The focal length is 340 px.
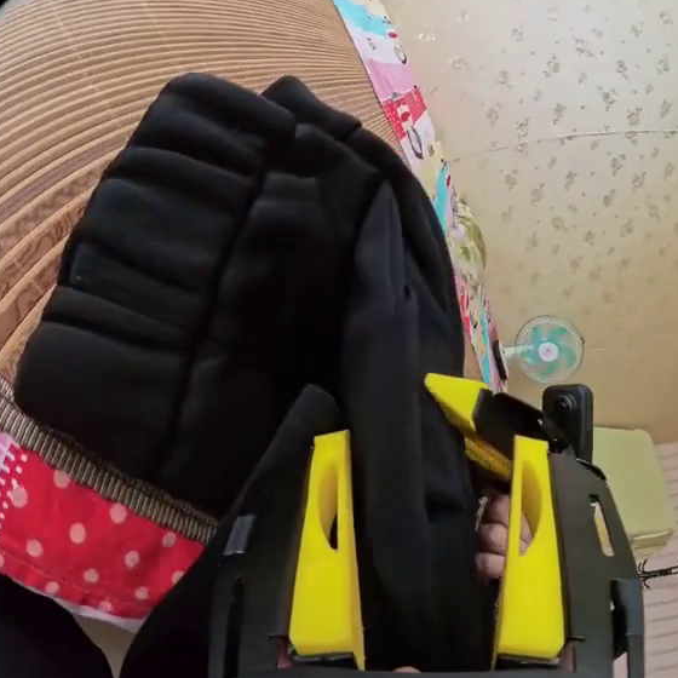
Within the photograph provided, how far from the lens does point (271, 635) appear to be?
53 mm

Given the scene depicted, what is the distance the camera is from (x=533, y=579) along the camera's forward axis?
52mm

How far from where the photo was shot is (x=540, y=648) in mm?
38

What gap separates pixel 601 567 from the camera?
4.9 cm

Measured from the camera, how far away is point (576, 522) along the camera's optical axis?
6.2 centimetres

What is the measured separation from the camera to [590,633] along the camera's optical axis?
0.036 m

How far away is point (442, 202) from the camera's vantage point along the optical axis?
40.75 inches

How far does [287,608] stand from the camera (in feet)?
0.193

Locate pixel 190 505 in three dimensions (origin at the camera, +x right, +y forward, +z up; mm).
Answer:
(-70, 137, -67)

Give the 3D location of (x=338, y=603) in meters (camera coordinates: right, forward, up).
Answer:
(-0.003, 0.058, -0.054)

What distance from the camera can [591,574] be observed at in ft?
0.158
